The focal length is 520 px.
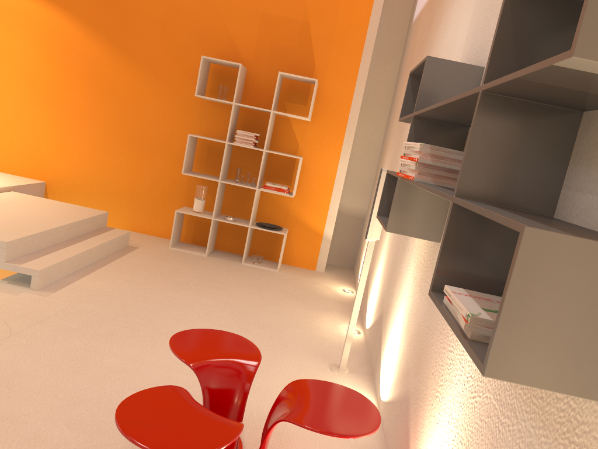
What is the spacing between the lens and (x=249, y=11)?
5449mm

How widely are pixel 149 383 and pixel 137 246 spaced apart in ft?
9.21

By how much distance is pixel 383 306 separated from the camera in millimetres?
3514

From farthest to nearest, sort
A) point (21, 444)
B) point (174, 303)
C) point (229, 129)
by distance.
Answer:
point (229, 129) → point (174, 303) → point (21, 444)

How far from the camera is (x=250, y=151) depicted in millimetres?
5670

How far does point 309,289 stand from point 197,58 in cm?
273

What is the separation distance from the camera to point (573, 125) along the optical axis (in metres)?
1.26

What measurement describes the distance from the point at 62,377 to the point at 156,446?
1346 millimetres

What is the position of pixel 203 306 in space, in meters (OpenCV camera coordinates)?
(-0.73, 0.63, 3.97)

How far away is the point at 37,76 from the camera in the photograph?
5.68 meters

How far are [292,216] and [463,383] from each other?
13.6 feet

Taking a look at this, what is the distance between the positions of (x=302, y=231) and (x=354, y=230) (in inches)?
30.9

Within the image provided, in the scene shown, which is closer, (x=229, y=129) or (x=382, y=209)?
(x=382, y=209)

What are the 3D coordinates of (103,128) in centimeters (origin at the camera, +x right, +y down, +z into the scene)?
(-216, -106, 572)

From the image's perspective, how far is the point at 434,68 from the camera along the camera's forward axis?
225 centimetres

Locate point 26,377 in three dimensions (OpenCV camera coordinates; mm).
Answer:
(-1320, 743, 2510)

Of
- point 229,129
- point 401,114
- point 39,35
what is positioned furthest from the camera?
point 39,35

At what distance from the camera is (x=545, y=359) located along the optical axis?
33.9 inches

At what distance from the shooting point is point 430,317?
226 cm

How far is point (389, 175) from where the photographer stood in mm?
2793

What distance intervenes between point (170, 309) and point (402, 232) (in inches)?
81.8

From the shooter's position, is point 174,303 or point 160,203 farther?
point 160,203

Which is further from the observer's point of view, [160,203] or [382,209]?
[160,203]
